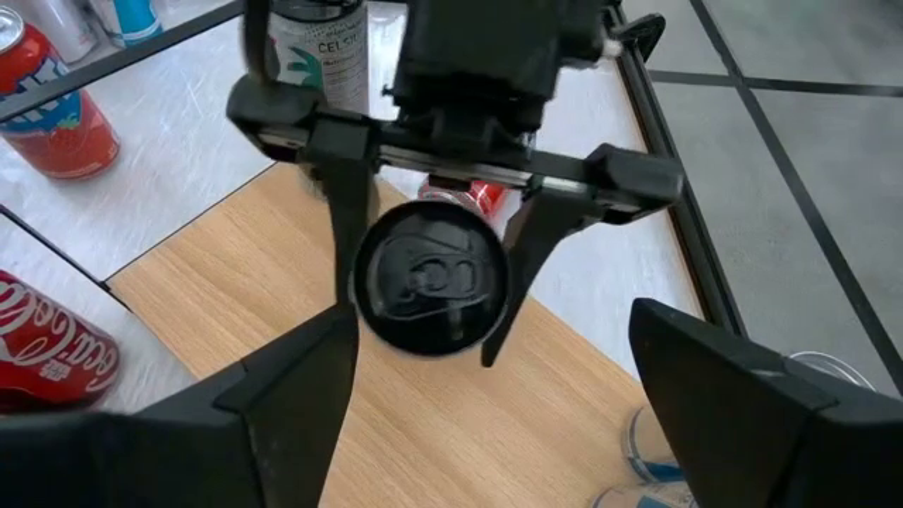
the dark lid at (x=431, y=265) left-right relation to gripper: left
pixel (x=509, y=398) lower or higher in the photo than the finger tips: lower
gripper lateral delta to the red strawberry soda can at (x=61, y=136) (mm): 307 left
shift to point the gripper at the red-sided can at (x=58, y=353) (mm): 234 left and 89 down
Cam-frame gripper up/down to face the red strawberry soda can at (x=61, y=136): up
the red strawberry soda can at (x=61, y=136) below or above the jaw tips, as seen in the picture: above
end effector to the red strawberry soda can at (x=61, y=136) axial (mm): 255
